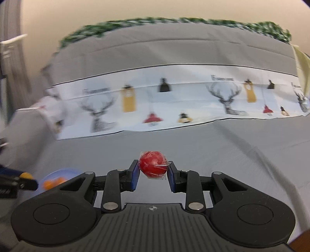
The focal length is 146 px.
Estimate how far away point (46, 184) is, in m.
0.315
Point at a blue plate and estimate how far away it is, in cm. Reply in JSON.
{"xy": [58, 172], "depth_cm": 36.9}
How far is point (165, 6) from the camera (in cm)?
60.1
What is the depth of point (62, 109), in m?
0.612
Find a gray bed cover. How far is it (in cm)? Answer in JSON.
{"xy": [232, 155], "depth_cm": 40.2}
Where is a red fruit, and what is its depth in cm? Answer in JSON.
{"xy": [153, 165], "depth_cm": 13.0}
